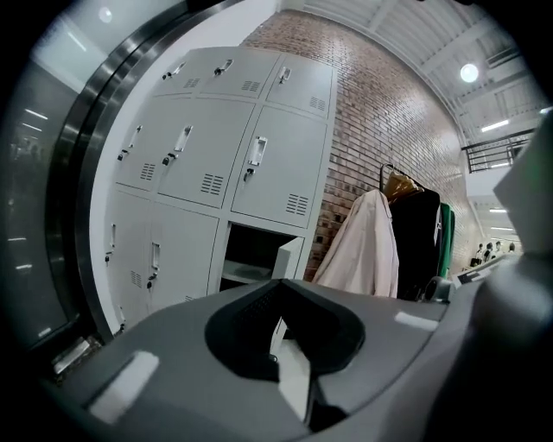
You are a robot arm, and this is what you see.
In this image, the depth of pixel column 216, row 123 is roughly 382 millimeters.
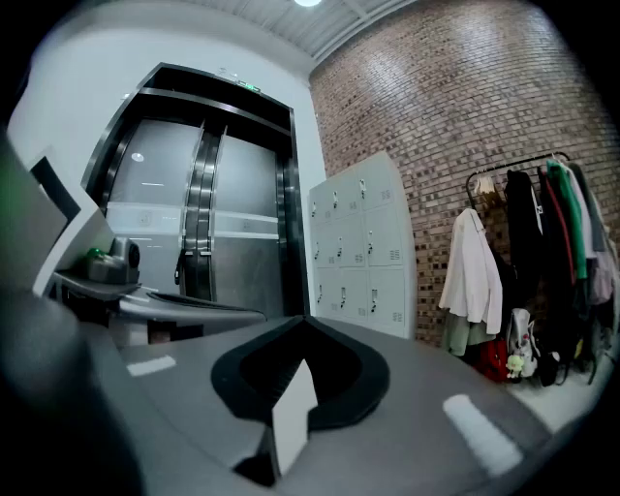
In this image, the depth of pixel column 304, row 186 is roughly 1616 millimeters.
